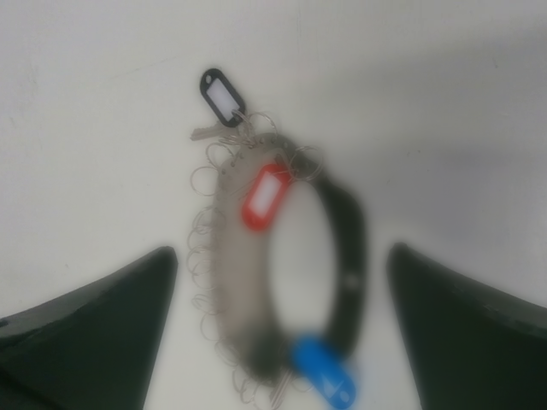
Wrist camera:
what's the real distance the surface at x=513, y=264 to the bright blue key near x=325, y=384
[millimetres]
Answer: Roughly 127 mm.
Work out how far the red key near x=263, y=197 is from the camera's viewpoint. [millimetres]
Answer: About 245 mm from the camera.
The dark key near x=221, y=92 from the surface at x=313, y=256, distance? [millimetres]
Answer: roughly 129 mm
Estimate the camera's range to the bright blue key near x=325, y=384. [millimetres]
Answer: Depth: 223 mm.
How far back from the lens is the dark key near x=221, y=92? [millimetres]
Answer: It's roughly 259 mm from the lens.
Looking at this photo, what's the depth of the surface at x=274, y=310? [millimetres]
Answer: Depth: 254 mm.
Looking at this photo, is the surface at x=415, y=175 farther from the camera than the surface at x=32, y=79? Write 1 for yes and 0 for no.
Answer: 0
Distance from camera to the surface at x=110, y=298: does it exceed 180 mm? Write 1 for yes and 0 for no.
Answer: 0
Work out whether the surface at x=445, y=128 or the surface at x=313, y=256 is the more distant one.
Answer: The surface at x=313, y=256 is the more distant one.
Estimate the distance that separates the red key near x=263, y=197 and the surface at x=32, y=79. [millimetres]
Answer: I'd say 312 mm.
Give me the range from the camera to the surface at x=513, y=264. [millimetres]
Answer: Estimated at 174 mm.
